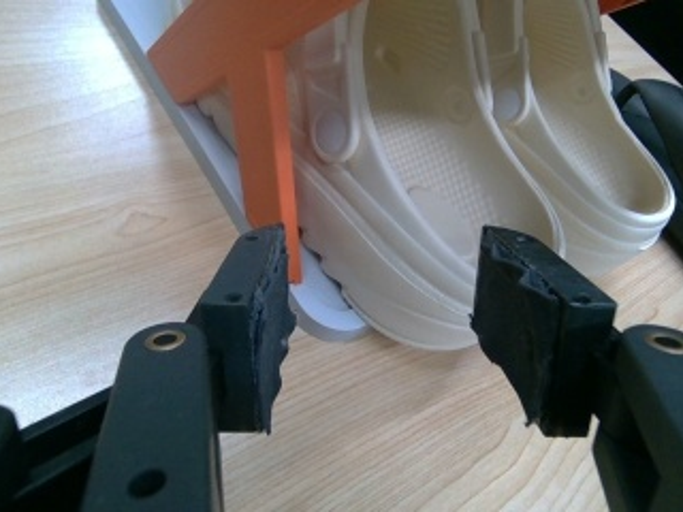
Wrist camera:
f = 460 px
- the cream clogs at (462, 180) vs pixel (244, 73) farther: The cream clogs at (462, 180).
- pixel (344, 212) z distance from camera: 7.1 in.
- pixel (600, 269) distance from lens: 9.4 in.
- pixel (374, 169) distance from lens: 6.7 in.
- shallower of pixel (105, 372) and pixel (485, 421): Pixel (105, 372).
